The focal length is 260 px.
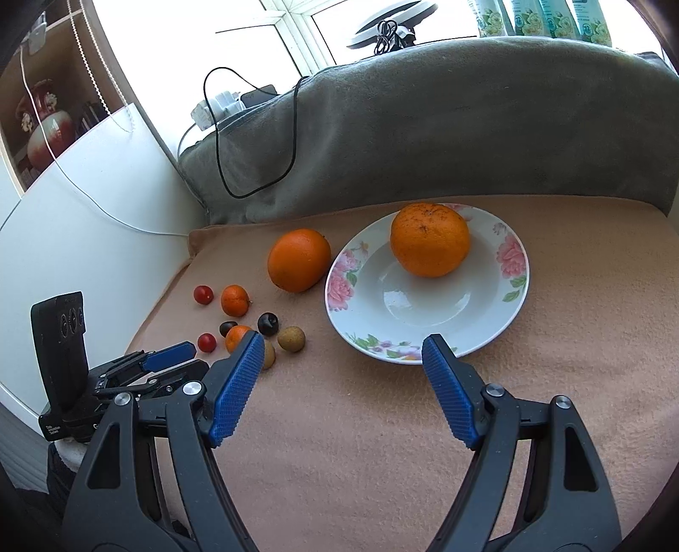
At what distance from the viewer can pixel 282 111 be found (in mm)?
278

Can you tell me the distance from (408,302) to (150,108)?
61.3 cm

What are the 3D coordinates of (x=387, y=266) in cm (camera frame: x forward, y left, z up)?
(26.0, -4.7, 0.3)

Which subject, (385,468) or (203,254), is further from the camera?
(203,254)

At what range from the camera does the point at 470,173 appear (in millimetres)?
249

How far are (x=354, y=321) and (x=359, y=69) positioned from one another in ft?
0.815

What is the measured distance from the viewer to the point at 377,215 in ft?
1.061

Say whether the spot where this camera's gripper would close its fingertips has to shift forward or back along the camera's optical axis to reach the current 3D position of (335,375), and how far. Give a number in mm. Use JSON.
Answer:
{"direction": "forward", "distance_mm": 78}

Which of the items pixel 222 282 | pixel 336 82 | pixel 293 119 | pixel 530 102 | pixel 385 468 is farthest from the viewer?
pixel 222 282

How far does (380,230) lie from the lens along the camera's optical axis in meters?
0.278

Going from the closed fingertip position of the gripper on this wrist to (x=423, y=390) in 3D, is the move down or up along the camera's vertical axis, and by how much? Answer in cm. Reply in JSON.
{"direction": "down", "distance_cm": 5.2}

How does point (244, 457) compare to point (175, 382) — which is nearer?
point (175, 382)

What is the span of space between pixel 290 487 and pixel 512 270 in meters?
0.242

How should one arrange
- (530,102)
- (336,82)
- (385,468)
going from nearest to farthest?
(385,468), (530,102), (336,82)

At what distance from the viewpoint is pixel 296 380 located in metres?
0.219

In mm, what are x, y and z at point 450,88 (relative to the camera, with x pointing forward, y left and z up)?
(185, -101, 168)

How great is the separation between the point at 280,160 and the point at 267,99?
0.421 feet

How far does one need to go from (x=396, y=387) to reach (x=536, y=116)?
27.5 centimetres

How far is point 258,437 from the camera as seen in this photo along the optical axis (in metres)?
0.185

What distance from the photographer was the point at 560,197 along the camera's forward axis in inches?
8.33

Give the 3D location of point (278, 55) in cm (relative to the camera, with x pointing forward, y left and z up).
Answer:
(75.2, 24.5, 83.4)

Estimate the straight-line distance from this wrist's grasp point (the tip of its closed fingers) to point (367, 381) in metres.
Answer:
0.084

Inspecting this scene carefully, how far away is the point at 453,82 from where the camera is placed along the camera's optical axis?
0.179 meters

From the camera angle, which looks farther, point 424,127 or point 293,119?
point 293,119

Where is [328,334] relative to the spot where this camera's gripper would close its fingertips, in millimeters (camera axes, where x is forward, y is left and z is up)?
(113, 13, -26)

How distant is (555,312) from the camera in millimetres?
155

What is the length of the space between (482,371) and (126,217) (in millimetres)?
594
